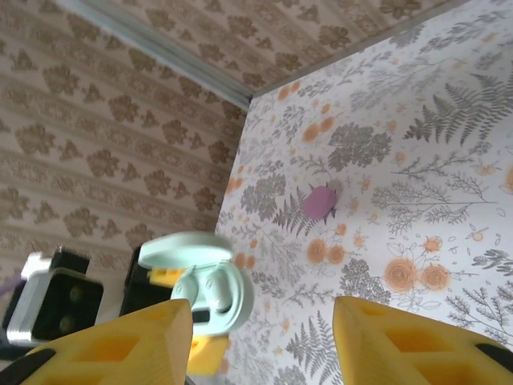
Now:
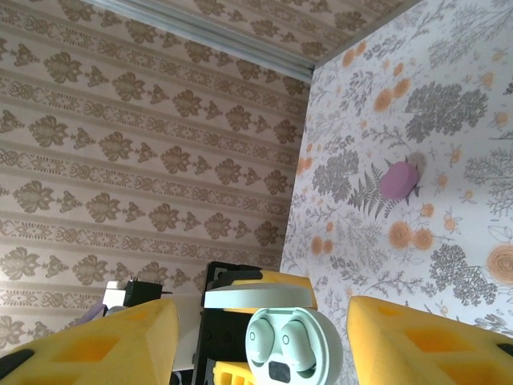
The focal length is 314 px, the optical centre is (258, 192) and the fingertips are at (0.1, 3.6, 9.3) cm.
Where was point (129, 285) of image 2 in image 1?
[56, 255]
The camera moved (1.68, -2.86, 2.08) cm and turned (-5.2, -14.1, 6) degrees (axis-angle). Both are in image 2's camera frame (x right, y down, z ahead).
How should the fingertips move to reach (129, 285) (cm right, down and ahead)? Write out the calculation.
In image 1: (56, 255)
Lens distortion: small
Without the rotation = (56, 255) rotated by (5.2, 14.1, -6) degrees = (159, 235)
Disparity in y = 235 − 285 = -50 px
Pixels from centre = 235 − 192 = 43 px
Depth = (focal length × move down − pixels from centre × move ahead) ÷ disparity = (314 × (-2.86) − 43 × 2.08) ÷ (-50) = (-898.04 − 89.44) ÷ (-50) = -987.48 ÷ (-50) = 19.7 cm
Right of the camera = (x − centre x) × depth ÷ focal length = (129 − 258) × 19.7 ÷ 314 = -8.1 cm
Down from the camera = (y − centre y) × depth ÷ focal length = (285 − 192) × 19.7 ÷ 314 = 5.8 cm
Offset = (right, down, depth) − fingertips = (-8.1, 5.8, 19.7) − (0.1, 3.6, 9.3) = (-8.2, 2.2, 10.4) cm
Between the fingers? no
